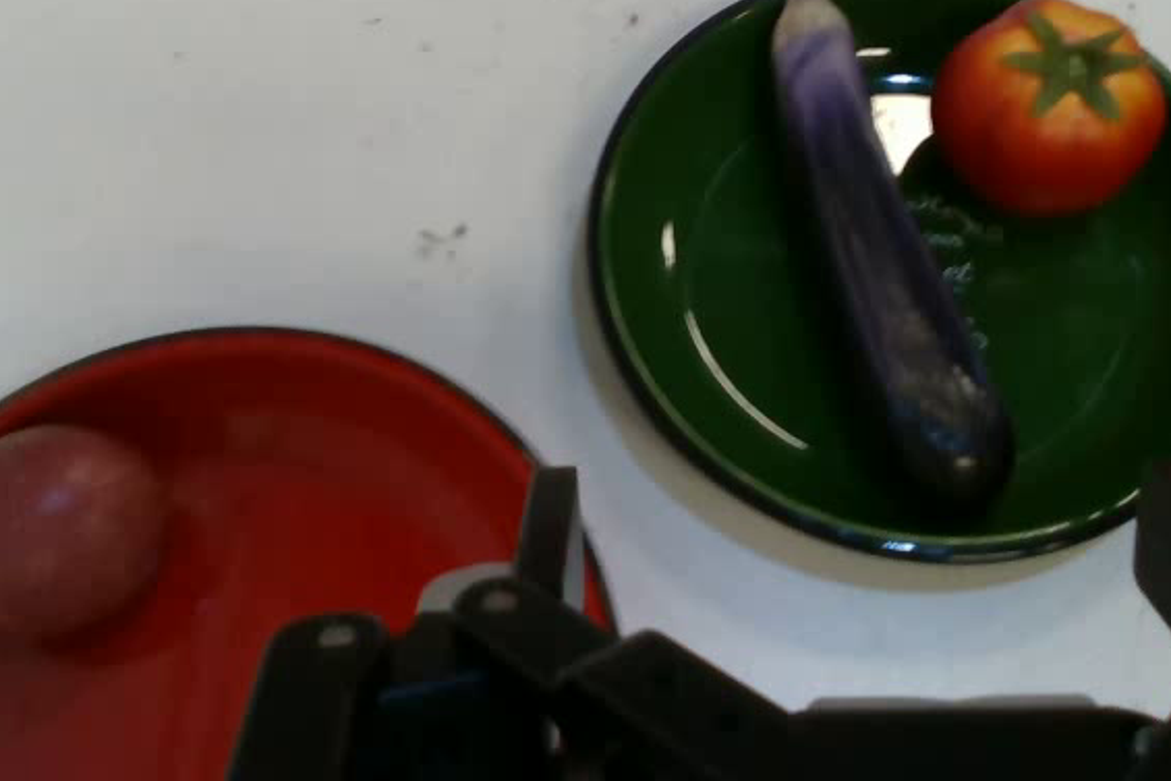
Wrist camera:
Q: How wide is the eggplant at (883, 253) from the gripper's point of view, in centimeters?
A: 3.4cm
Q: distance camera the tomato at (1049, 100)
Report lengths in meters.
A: 0.411m
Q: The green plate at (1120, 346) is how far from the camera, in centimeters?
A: 43.6cm
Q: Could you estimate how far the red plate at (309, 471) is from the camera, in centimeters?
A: 41.6cm
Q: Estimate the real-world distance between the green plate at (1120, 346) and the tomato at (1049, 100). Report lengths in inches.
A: 3.6in
